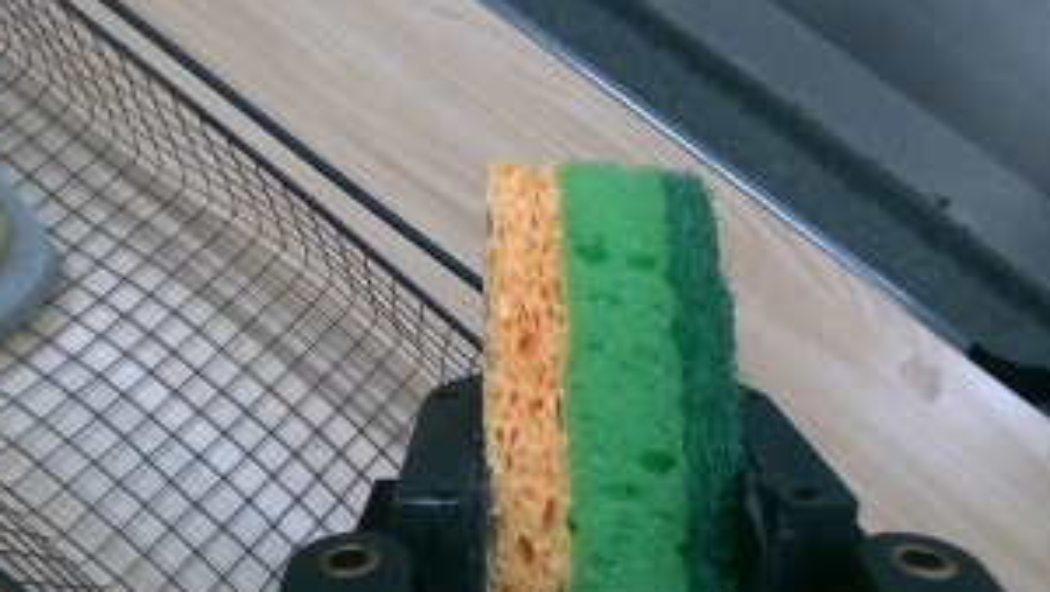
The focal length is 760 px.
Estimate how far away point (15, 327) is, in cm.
29.0
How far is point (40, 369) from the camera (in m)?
0.291
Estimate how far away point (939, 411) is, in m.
0.383
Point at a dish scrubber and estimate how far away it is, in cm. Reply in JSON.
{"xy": [607, 376], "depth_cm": 8.0}
